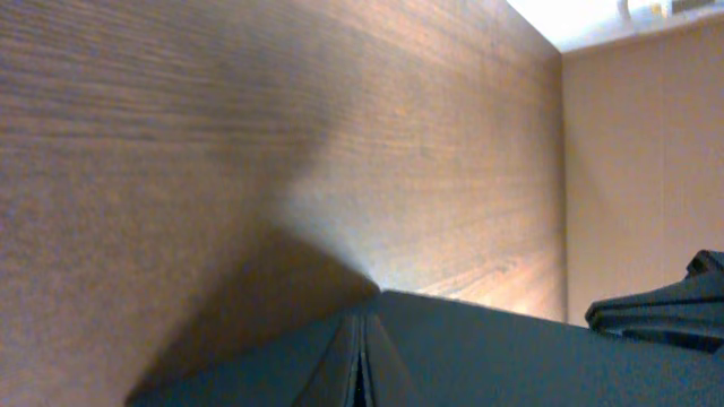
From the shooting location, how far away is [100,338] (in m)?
0.165

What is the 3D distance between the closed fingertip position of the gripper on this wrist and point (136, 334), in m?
0.139

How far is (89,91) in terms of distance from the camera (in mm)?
163

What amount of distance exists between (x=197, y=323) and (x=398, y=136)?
0.229 metres

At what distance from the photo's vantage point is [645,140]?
765 millimetres

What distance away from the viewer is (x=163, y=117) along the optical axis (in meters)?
0.187

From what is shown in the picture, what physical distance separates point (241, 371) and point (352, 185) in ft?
0.504

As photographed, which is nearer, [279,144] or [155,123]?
[155,123]

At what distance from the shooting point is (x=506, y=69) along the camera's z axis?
0.556 meters

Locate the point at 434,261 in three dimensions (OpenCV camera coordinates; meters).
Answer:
(0.076, 0.061, 0.389)

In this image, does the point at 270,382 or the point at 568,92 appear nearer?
the point at 270,382

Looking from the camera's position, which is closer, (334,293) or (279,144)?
(279,144)

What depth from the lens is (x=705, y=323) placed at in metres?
0.194

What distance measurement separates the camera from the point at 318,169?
0.267 metres

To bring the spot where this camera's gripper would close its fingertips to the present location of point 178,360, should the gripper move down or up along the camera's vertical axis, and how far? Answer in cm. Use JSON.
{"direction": "down", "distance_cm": 4.8}

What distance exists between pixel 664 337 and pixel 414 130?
0.247m

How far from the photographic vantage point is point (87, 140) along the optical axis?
16.2 centimetres

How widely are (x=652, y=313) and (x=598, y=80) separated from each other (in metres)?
0.781

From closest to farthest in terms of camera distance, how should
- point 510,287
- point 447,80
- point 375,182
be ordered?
point 375,182
point 447,80
point 510,287

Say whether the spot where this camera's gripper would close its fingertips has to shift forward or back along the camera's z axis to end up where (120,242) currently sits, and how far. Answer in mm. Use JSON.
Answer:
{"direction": "forward", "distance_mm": 77}

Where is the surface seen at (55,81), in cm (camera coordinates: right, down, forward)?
(-13.1, -5.2, 15.5)

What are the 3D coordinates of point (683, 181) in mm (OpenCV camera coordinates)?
(643, -46, 728)

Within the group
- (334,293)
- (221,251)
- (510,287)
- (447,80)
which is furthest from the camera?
(510,287)

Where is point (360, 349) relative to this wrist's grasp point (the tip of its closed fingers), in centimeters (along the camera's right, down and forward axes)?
(0.0, -0.4, -2.2)

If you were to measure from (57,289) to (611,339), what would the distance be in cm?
27.2

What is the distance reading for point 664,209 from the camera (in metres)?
0.753

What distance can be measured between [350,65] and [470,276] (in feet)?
0.962
